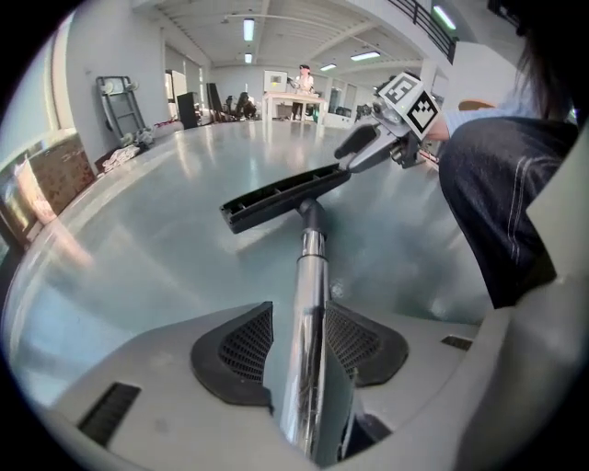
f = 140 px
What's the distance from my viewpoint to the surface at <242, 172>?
Around 403 millimetres
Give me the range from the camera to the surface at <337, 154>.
Around 272 millimetres
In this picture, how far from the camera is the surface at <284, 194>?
Around 210 millimetres
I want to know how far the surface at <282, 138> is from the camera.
Around 839 millimetres
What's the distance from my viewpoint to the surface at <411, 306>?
Around 172 millimetres
